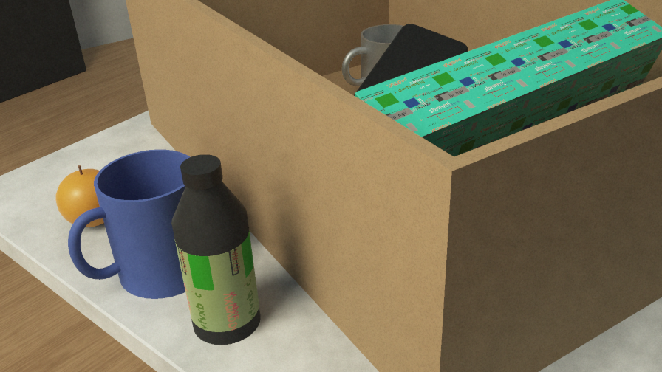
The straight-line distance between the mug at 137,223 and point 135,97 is 228.4 cm.
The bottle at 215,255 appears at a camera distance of 52.1 cm.
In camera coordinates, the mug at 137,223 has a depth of 57.8 cm.
